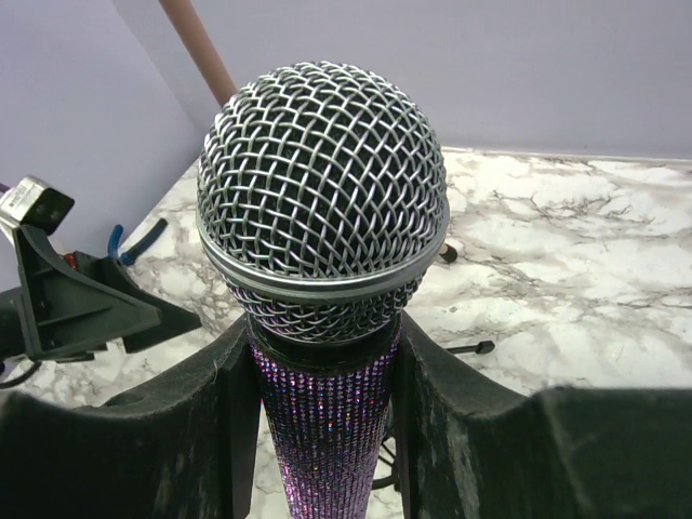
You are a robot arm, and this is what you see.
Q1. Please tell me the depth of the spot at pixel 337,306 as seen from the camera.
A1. Roughly 8.3 cm from the viewpoint.

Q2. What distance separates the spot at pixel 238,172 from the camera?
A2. Its depth is about 7.7 cm.

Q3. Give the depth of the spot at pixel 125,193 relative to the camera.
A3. Maybe 84.8 cm.

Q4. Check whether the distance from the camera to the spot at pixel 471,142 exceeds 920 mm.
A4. No

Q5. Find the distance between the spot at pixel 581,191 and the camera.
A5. It's 57.2 cm away.

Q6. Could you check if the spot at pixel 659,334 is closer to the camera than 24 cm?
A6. No

